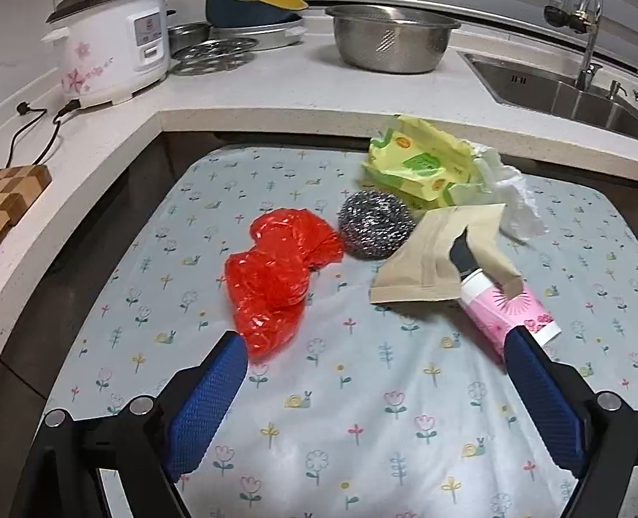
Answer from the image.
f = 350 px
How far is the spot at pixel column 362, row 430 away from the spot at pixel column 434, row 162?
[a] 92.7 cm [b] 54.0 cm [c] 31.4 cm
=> [c] 31.4 cm
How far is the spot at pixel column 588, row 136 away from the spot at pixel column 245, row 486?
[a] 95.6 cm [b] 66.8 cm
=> [b] 66.8 cm
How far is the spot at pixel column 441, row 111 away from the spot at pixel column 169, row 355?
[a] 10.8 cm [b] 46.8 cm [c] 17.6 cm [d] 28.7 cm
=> [b] 46.8 cm
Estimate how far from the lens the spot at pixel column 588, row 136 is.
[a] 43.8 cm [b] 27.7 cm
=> [a] 43.8 cm
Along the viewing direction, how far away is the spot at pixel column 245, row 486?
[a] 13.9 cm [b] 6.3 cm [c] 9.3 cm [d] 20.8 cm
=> [d] 20.8 cm
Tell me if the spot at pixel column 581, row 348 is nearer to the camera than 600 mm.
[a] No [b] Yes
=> [b] Yes
